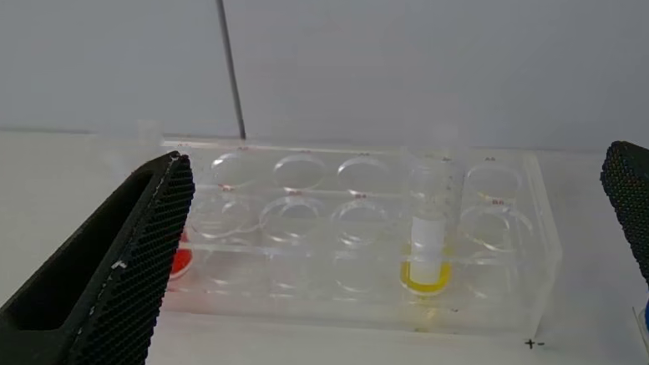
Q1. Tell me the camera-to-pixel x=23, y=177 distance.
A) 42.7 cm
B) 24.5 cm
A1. A

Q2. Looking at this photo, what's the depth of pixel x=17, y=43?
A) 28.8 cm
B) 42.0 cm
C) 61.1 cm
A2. B

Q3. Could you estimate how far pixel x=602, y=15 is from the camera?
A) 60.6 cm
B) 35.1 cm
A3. B

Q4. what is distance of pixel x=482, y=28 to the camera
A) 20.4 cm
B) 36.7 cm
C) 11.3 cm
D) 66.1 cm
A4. B

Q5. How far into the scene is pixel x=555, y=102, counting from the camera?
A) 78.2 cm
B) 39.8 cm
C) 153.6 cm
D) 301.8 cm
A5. B

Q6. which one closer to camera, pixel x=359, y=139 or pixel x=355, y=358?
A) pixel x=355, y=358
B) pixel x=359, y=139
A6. A

